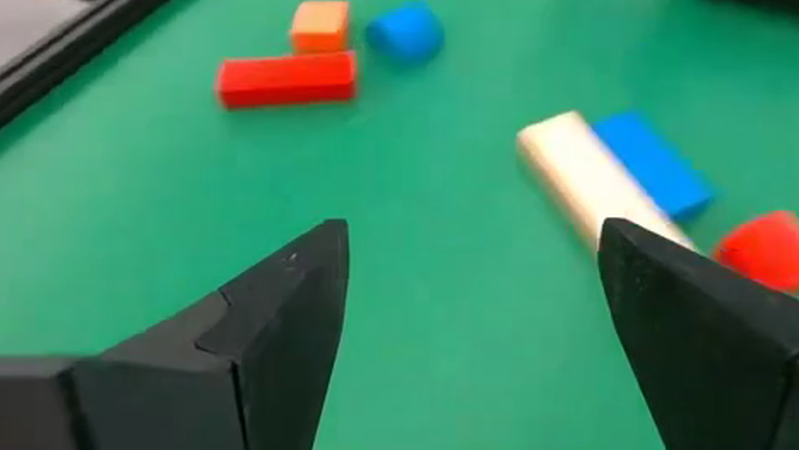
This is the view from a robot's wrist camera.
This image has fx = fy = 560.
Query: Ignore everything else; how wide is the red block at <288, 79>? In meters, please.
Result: 0.026 meters.
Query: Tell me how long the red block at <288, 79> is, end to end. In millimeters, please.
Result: 77 millimeters.
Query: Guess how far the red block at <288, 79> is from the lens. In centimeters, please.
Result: 30.4 centimeters.
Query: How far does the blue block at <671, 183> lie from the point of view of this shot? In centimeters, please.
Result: 25.2 centimeters.
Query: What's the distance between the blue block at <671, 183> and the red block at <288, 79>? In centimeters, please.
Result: 20.2 centimeters.
